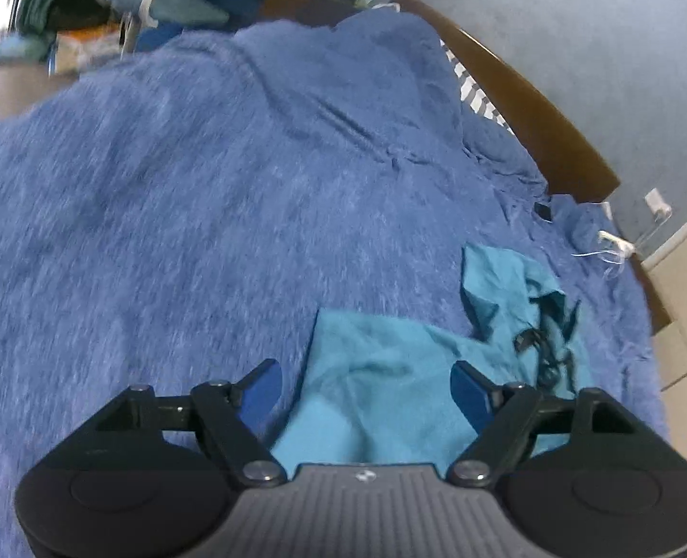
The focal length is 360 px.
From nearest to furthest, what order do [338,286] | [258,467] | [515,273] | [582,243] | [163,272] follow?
1. [258,467]
2. [163,272]
3. [338,286]
4. [515,273]
5. [582,243]

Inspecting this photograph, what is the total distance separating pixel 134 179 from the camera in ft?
0.906

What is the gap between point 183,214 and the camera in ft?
1.009

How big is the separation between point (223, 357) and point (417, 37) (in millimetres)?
1251

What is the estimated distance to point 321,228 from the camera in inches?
16.67

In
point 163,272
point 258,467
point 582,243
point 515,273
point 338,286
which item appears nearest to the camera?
point 258,467

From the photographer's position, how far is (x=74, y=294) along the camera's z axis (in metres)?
0.198

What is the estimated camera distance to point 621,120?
126.8 centimetres

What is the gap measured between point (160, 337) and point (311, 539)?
22.0cm

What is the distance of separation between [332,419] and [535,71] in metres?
1.819

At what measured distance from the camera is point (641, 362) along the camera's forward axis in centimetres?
76.2

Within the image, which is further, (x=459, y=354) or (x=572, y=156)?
(x=572, y=156)

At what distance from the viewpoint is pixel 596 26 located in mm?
1044

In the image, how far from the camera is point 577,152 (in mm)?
1428

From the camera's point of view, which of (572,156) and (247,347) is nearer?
(247,347)

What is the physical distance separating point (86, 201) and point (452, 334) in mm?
399

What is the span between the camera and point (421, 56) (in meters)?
1.040

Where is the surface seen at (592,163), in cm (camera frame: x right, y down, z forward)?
(127.0, -61.0, 142.5)

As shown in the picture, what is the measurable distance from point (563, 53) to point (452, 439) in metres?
1.826

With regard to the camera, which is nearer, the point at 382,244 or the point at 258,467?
the point at 258,467

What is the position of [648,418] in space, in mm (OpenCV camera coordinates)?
(713, 327, 553)

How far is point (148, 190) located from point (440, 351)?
1.114 feet

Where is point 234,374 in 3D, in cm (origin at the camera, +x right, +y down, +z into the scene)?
(-8.0, 6.9, 24.6)
